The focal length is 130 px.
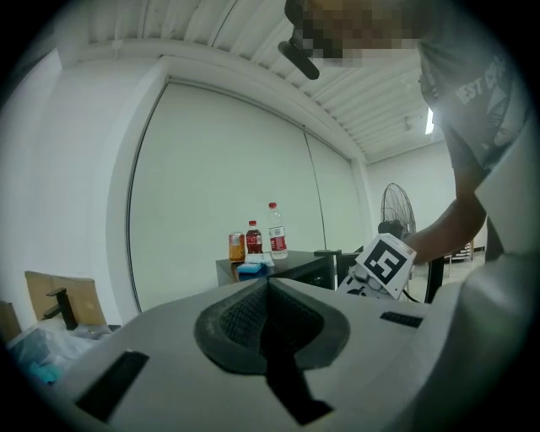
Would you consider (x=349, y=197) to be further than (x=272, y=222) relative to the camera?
Yes

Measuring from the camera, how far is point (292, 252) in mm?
579

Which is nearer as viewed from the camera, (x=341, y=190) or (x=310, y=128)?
(x=310, y=128)

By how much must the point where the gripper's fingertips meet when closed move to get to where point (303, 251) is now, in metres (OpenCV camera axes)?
(0.315, 0.288, 1.070)

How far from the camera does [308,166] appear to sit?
4.895 ft

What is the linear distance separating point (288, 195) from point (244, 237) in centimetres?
80.5

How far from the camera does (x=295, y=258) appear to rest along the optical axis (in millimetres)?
458

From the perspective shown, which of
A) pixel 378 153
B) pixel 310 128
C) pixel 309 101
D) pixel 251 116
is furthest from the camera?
pixel 378 153

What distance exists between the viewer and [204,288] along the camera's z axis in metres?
0.673

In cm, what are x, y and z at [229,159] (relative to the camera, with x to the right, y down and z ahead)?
(-30.9, -44.0, 91.3)

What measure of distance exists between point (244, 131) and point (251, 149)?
21.3cm

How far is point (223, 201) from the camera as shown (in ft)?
2.739

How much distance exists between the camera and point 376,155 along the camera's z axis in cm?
286.0

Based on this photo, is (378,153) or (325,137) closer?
(325,137)

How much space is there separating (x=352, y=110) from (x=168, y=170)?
278.5 cm

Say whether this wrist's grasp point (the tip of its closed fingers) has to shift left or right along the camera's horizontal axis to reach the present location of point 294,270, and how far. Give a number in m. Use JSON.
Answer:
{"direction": "right", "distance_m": 0.063}

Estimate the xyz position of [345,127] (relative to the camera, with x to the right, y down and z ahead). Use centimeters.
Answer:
(156.0, -181.8, 208.7)

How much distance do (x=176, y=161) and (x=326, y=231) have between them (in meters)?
1.620

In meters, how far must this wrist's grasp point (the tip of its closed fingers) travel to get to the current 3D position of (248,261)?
0.272

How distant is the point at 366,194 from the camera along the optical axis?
2417 millimetres

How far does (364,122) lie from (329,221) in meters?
2.257

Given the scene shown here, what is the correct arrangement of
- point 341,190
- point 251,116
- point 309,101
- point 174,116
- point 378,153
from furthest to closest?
point 378,153, point 341,190, point 309,101, point 251,116, point 174,116

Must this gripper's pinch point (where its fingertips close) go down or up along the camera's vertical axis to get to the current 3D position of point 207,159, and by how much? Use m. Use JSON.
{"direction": "up", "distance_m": 0.452}

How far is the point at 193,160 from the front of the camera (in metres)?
0.756

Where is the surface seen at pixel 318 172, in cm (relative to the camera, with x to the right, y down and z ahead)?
(66.1, -58.8, 161.6)

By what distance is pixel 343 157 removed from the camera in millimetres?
2492

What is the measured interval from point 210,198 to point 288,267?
0.678 metres
